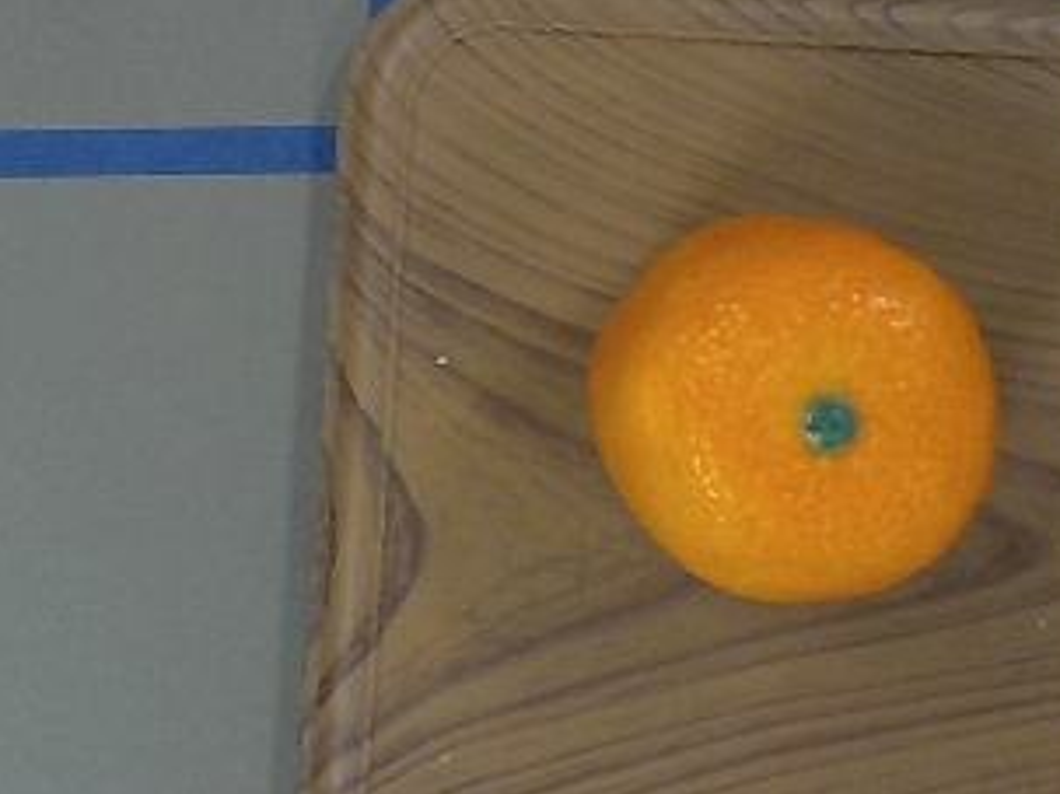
Am I right that the orange at column 795, row 403 is wider than 3 centimeters? Reply YES or NO.
Answer: YES
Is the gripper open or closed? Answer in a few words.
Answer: Can't tell, no gripper visible.
If I'm looking through this camera, how far away is the brown wooden board at column 883, row 743?
Answer: 33.1 centimeters
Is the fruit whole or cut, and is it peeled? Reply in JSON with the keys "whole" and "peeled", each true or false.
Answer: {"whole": true, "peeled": false}
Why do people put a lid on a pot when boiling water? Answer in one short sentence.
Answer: A lid keeps the heat in, so the water boils faster.
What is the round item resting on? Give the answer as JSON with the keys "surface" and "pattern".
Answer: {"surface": "brown tray or board", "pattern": "wood grain"}
